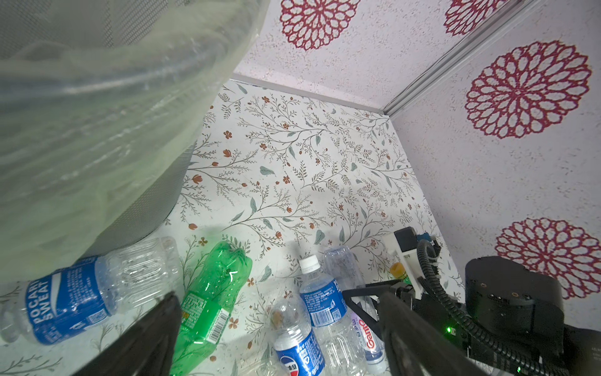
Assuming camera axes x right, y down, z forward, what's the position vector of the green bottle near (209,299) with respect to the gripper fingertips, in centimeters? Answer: (-8.7, 7.1, 14.5)
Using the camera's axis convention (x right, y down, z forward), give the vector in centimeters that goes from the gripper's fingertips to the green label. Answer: (-8.8, 8.4, 13.5)
